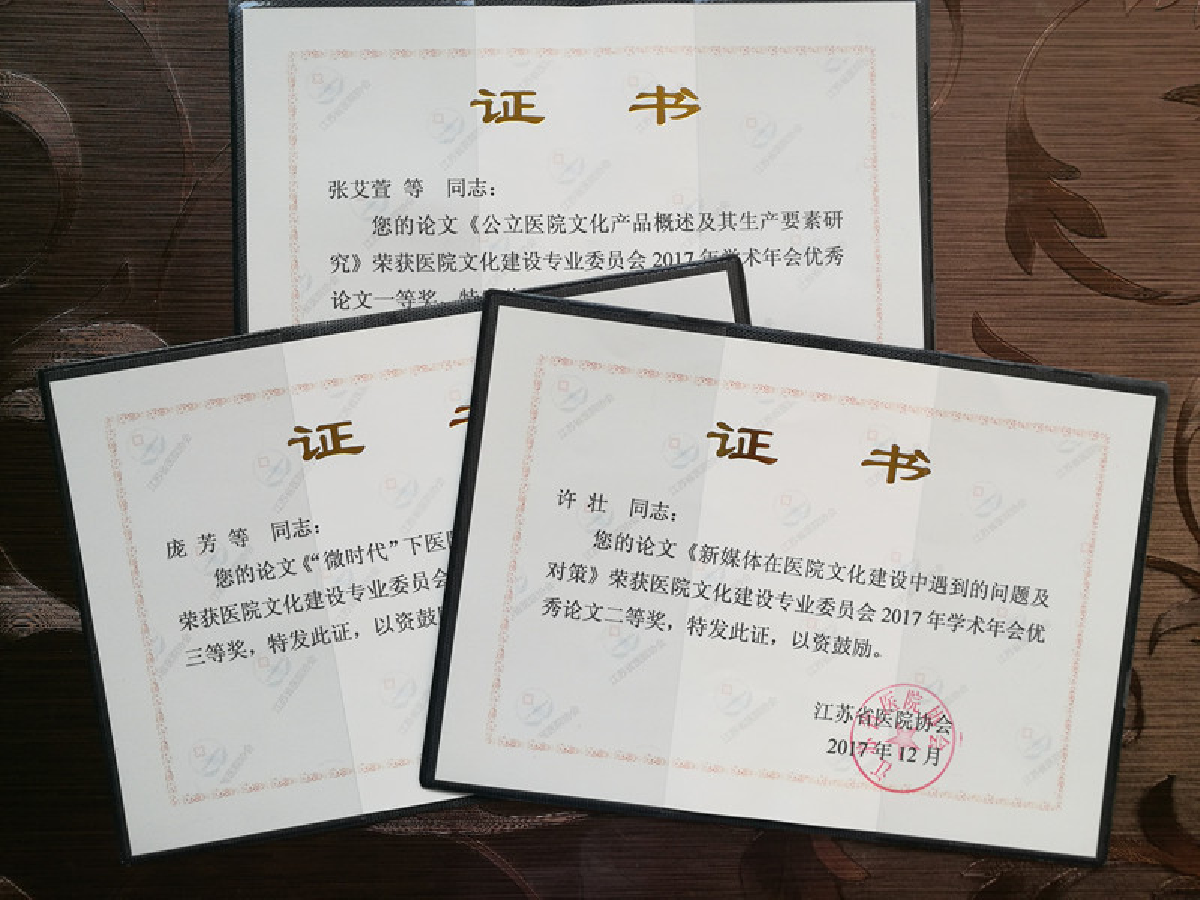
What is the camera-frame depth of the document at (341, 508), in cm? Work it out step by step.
Edge pixels: (52, 434), (748, 316)
Actual span across the line of sight ~ 30.9 cm
Span in the image = sqrt((748 - 52)**2 + (434 - 316)**2) = 706 px
Focal length ~ 940 px
Depth = focal length * actual span / span in the image = 940 * 30.9 / 706 = 41.1 cm
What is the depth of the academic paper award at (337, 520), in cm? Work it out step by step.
Edge pixels: (52, 441), (749, 317)
Actual span across the line of sight ~ 31.0 cm
Span in the image = sqrt((749 - 52)**2 + (441 - 317)**2) = 708 px
Depth = focal length * actual span / span in the image = 940 * 31.0 / 708 = 41.2 cm
